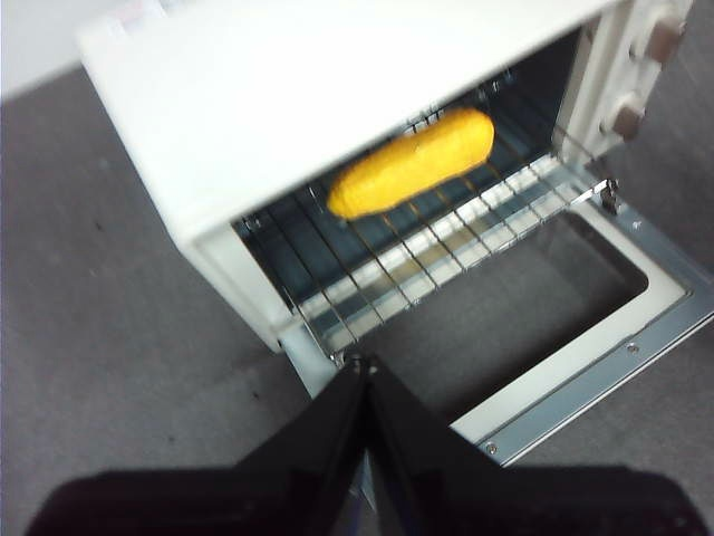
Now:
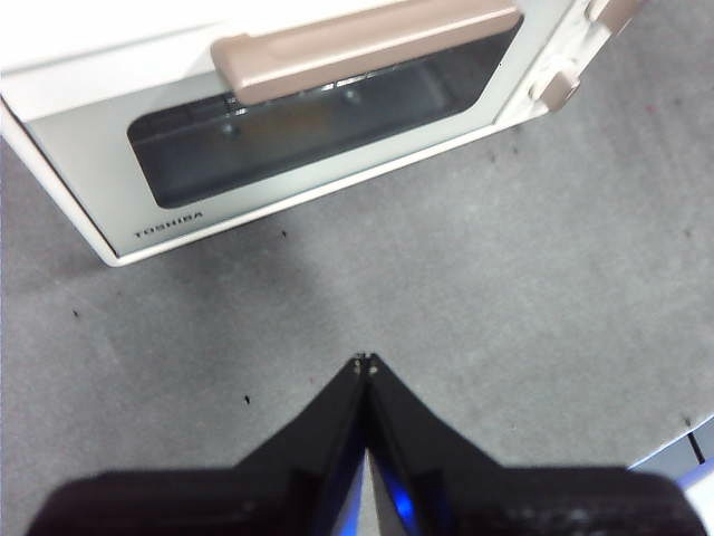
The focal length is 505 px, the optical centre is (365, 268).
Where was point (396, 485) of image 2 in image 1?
on the gripper
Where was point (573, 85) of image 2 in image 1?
[641, 111]
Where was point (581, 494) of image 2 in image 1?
on the gripper
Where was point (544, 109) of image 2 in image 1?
[621, 138]
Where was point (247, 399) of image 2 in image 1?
hidden
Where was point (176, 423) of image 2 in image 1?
hidden
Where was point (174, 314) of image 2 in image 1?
hidden
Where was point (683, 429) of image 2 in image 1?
out of view
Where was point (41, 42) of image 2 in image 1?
[222, 207]
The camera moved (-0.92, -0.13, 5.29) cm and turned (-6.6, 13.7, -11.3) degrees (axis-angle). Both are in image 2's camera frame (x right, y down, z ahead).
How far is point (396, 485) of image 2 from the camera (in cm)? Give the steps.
Match in image 1: it moves with the camera, so can't triangulate
Estimated depth: about 8.5 cm
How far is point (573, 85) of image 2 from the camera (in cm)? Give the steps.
Match in image 1: (641, 111)
Lens distortion: small
With the camera's turn undone = (641, 111) rotated by (6.6, -13.7, 11.3) degrees = (535, 107)
Disparity in x = 535 - 573 = -38 px
Pixels from centre = 535 - 365 = 170 px
Depth = (focal length * move right - pixels from centre * move ahead) / disparity = (505 * (-0.92) - 170 * 5.29) / (-38) = (-464.6 - 899.3) / (-38) = -1363.9 / (-38) = 35.9 cm
